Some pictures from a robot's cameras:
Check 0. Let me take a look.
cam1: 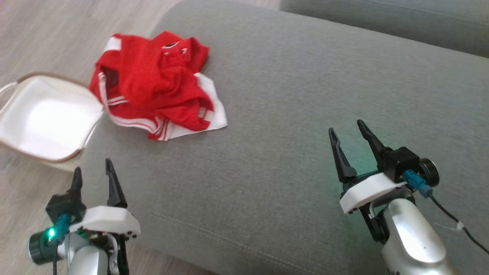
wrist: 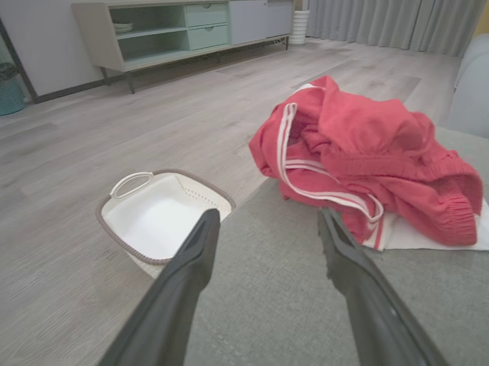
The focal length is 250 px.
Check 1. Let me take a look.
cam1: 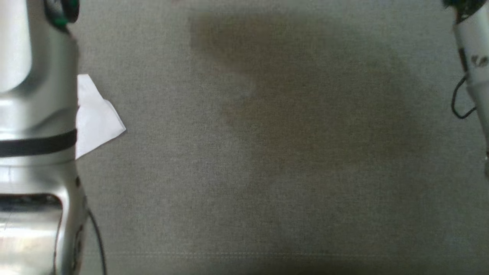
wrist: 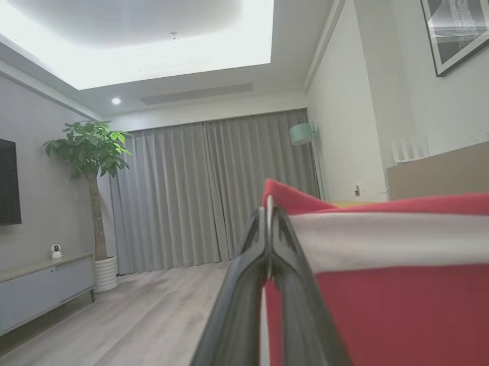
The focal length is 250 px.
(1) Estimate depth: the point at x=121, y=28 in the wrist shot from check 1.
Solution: The point at x=121, y=28 in the wrist shot from check 1 sits about 238.5 cm away.
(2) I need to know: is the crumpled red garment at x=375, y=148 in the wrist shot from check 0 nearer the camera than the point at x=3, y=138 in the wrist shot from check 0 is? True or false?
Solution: True
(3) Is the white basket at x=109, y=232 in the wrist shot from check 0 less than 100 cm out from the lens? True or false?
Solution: True
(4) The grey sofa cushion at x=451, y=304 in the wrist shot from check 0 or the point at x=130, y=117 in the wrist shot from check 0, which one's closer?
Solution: I'd say the grey sofa cushion at x=451, y=304 in the wrist shot from check 0.
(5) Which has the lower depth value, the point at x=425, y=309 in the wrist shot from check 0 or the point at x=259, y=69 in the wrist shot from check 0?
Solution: That would be the point at x=425, y=309 in the wrist shot from check 0.
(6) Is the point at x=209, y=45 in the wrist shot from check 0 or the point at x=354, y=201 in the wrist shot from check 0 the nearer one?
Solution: The point at x=354, y=201 in the wrist shot from check 0 sits closer.
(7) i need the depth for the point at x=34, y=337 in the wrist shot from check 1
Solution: Approximately 181.3 cm.
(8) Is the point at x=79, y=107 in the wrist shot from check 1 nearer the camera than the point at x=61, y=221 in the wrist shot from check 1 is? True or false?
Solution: False
